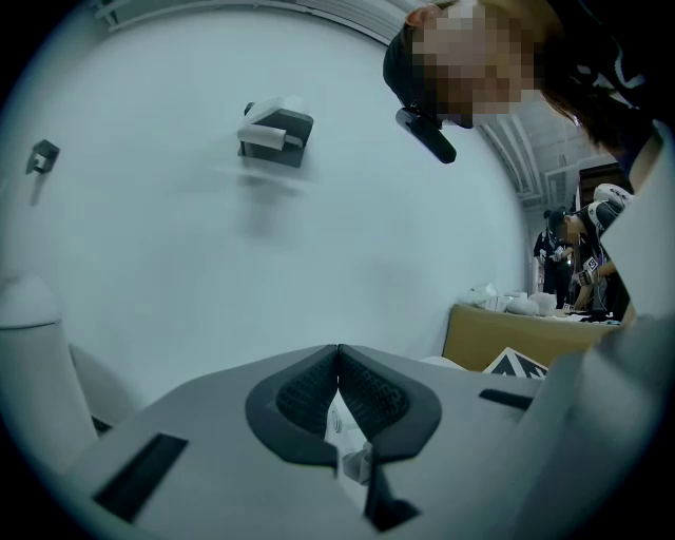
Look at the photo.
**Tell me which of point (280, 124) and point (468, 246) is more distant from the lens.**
Point (468, 246).

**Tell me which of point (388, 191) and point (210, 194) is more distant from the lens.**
Point (388, 191).

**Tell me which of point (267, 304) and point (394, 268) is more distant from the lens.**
Point (394, 268).

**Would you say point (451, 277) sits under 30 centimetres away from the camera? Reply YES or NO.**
NO.

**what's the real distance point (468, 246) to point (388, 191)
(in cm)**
Approximately 55.7 centimetres.

